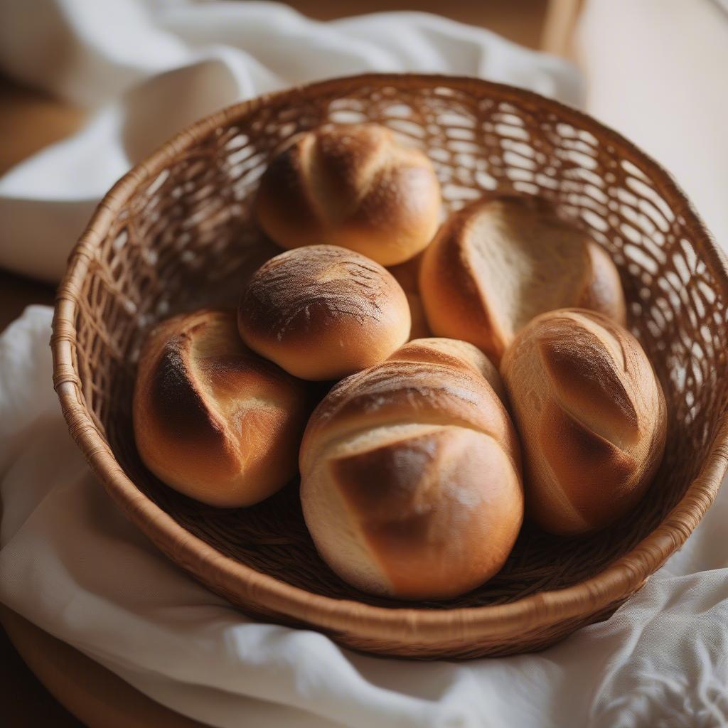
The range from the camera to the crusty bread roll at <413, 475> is 46.6 cm.
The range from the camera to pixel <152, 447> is 51.7 cm.
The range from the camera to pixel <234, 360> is 53.2 cm.
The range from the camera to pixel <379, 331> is 52.0 cm.
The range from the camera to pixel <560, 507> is 50.8 cm.
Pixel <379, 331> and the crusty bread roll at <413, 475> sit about 7.8 cm from each other.
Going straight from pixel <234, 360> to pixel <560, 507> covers 15.0 cm.
